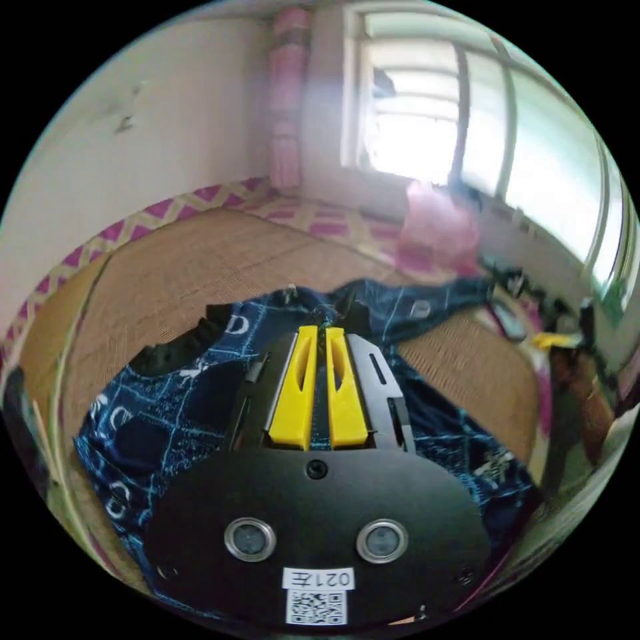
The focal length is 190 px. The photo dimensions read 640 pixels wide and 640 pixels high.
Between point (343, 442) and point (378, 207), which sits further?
point (378, 207)

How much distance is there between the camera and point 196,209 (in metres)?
1.326

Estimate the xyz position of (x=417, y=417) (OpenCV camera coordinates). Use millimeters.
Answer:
(152, 151, 265)

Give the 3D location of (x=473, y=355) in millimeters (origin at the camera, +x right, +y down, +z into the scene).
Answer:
(375, 76, 381)

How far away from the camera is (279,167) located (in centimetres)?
139.8

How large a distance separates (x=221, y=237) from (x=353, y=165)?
1.195 meters

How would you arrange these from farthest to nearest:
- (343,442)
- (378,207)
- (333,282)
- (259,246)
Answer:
(378,207) → (259,246) → (333,282) → (343,442)

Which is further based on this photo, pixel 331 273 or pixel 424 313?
pixel 331 273

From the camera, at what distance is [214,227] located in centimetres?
96.5

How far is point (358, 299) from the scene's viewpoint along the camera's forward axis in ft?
1.449

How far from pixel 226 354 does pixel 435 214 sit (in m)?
0.970

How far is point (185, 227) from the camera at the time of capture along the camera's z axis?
1.028 m

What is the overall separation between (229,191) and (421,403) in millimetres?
2184

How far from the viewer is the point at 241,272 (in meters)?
0.579

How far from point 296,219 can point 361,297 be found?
2.840 ft

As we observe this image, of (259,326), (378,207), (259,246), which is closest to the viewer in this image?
(259,326)

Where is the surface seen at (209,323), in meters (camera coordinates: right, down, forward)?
(-0.259, -0.005, 0.380)

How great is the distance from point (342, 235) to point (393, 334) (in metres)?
0.663

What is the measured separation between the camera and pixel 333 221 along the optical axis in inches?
41.28

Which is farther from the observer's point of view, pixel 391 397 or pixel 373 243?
pixel 373 243

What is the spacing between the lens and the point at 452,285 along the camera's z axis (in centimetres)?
55.6

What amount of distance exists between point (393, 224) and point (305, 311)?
1105 mm

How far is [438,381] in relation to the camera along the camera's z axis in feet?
1.088
